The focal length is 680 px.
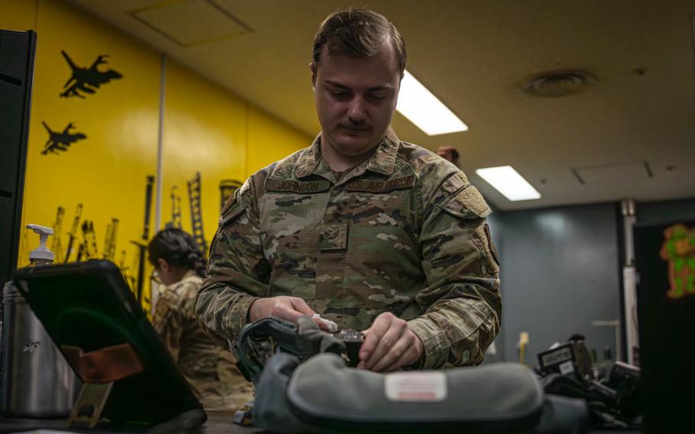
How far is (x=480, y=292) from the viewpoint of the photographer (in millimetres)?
1122

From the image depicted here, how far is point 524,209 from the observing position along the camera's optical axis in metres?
8.32

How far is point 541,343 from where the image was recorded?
7949 millimetres

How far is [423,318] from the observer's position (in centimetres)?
104

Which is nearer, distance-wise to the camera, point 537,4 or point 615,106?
point 537,4

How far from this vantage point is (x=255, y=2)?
3305 mm

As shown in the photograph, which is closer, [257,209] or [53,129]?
[257,209]

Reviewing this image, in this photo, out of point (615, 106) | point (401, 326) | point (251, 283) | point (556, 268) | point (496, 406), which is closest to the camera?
point (496, 406)

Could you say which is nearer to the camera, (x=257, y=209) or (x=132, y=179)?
(x=257, y=209)

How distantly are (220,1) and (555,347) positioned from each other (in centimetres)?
266

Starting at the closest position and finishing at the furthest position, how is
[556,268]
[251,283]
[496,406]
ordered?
1. [496,406]
2. [251,283]
3. [556,268]

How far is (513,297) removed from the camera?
8258 mm

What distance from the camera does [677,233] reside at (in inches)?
27.5

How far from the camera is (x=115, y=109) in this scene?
137 inches

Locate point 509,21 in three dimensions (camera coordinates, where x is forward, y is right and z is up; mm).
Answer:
(3518, 832, 1005)

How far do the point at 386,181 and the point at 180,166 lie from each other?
284 centimetres

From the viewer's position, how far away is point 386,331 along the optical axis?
924 millimetres

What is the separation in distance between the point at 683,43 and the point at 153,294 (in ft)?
10.5

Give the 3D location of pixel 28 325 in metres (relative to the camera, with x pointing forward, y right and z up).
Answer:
(1.18, -0.55, -0.19)

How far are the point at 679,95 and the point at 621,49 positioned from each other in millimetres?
1014

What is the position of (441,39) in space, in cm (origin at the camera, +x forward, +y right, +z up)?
(373, 51, 97)

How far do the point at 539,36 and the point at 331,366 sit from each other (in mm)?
3378

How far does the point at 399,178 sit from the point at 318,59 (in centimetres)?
27
